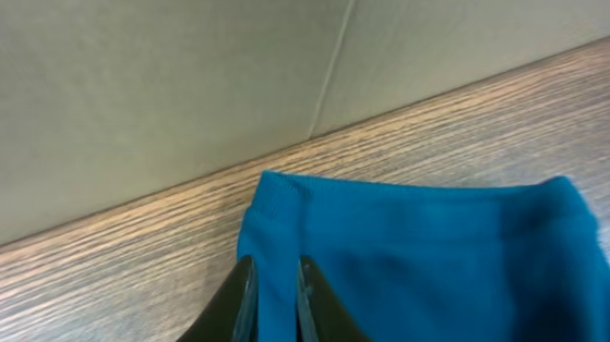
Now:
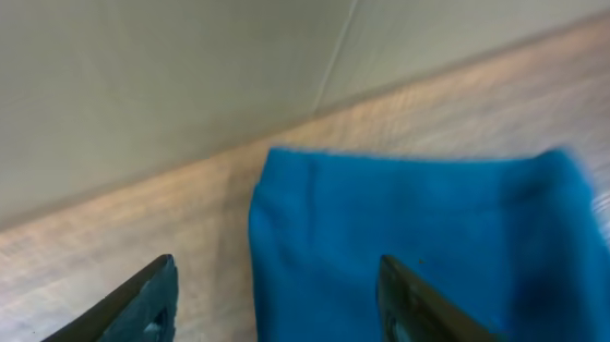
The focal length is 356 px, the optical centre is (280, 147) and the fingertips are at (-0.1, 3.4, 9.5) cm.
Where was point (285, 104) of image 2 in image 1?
[277, 128]
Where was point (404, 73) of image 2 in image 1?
[403, 95]
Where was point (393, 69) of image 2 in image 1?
[391, 92]
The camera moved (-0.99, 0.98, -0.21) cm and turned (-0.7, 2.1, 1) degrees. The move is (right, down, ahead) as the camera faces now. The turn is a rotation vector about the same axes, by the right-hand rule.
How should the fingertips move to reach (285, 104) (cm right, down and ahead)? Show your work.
Same point in image 1: (277, 128)
Lens distortion: small
Without the rotation = (277, 128) rotated by (0.7, -2.1, -1) degrees = (264, 124)
Shift in x = 264 - 285 = -21 px
Pixels from centre = 264 - 280 = -16 px
Depth = (focal length * move right - pixels from centre * move ahead) / shift = (356 * (-0.99) - (-16) * (-0.21)) / (-21) = (-352.44 - 3.36) / (-21) = -355.8 / (-21) = 16.9 cm
Right of the camera = (x - centre x) * depth / focal length = (285 - 280) * 16.9 / 356 = 0.2 cm
Down from the camera = (y - centre y) * depth / focal length = (104 - 147) * 16.9 / 356 = -2.0 cm
From the fingertips = (right, down, depth) - fingertips = (0.2, -2.0, 16.9) - (-0.1, 3.4, 9.5) = (0.3, -5.4, 7.4) cm
If I closed now, would that point be between the fingertips? no
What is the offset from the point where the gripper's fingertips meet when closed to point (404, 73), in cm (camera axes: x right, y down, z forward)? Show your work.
Same point in image 1: (403, 95)
Lens distortion: small
Without the rotation = (403, 95) rotated by (0.7, -2.1, -1) degrees = (388, 89)
Shift in x = 388 - 404 = -16 px
Pixels from centre = 388 - 280 = 108 px
Depth = (focal length * move right - pixels from centre * move ahead) / shift = (356 * (-0.99) - 108 * (-0.21)) / (-16) = (-352.44 - (-22.68)) / (-16) = -329.76 / (-16) = 20.6 cm
Right of the camera = (x - centre x) * depth / focal length = (404 - 280) * 20.6 / 356 = 7.2 cm
Down from the camera = (y - centre y) * depth / focal length = (73 - 147) * 20.6 / 356 = -4.3 cm
From the fingertips = (right, down, depth) - fingertips = (7.2, -4.3, 20.6) - (-0.1, 3.4, 9.5) = (7.3, -7.7, 11.1) cm
If I closed now, would that point be between the fingertips? no
